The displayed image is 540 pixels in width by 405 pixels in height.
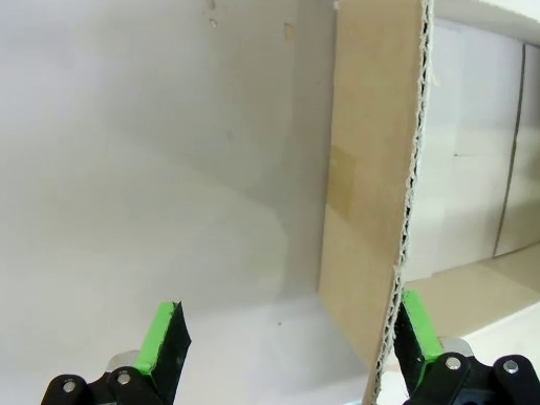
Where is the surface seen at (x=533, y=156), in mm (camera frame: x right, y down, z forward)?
(303, -50, 363)

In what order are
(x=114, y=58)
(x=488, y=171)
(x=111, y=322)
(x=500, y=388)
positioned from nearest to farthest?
(x=500, y=388)
(x=114, y=58)
(x=111, y=322)
(x=488, y=171)

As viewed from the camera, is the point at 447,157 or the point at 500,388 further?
the point at 447,157

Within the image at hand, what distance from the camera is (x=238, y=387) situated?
35.8 centimetres

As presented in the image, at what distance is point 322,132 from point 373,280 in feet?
0.396

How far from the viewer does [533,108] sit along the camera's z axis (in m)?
0.340

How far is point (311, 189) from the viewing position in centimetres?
29.9

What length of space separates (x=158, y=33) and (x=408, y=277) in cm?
30.7

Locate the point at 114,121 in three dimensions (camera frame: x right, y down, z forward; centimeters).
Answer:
(-10.4, -5.4, 23.8)

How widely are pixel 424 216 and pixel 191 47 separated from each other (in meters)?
0.248

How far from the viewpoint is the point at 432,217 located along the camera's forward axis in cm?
33.8

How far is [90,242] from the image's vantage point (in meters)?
0.262

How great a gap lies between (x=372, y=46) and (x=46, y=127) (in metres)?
0.215

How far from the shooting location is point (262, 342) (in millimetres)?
343

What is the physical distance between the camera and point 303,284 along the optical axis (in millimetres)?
331

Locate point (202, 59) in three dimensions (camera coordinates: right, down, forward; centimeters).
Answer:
(-4.5, -9.6, 24.0)

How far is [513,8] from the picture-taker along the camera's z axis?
183mm

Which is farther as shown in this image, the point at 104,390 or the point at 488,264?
the point at 488,264

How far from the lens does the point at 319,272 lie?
13.03 inches

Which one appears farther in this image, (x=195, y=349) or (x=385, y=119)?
(x=195, y=349)

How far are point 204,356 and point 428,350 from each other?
0.894ft

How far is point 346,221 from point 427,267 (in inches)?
6.14

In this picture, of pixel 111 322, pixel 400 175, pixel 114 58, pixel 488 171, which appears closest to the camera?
pixel 400 175
